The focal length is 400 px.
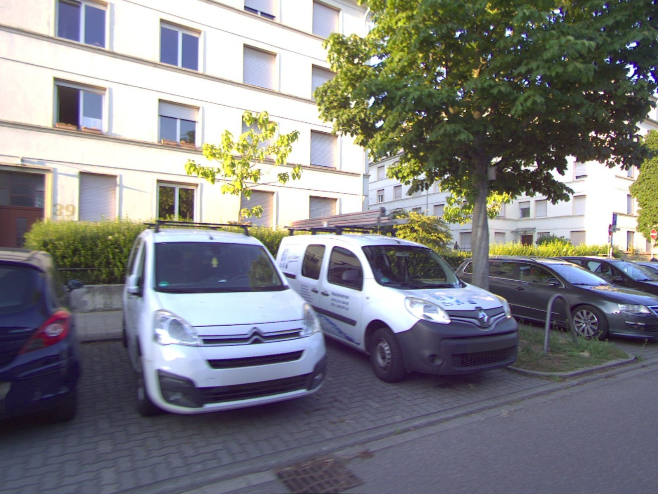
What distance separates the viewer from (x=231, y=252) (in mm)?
6637

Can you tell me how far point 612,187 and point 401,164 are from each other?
112ft

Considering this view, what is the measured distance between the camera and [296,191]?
18.8 meters

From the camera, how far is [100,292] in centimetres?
841

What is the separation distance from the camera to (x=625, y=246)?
35897 mm

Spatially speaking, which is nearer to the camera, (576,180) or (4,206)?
(4,206)

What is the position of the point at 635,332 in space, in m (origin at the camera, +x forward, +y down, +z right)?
(7.01, 1.41, 5.22)

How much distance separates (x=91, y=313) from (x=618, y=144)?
34.4ft

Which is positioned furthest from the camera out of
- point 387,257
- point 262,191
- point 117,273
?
point 262,191

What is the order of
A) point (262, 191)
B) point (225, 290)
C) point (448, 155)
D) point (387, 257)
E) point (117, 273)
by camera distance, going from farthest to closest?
point (262, 191)
point (117, 273)
point (448, 155)
point (387, 257)
point (225, 290)

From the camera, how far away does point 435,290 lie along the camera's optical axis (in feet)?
16.7

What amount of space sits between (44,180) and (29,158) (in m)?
0.79

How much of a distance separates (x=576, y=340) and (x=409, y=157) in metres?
4.63

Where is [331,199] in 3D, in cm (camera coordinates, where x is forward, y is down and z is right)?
(2000, -226, 12)

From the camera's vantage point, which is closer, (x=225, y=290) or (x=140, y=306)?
(x=140, y=306)

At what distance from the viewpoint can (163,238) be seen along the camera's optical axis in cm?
474

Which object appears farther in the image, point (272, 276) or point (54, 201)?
point (54, 201)

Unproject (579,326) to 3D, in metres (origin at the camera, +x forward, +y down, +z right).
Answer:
(7.82, 1.46, 4.77)

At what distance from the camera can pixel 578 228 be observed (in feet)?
121

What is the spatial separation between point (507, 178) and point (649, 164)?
96.0 feet

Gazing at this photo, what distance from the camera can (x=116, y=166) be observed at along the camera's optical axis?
14.8m

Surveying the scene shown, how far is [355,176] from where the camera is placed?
2059 centimetres

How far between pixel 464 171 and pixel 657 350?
4.69 metres
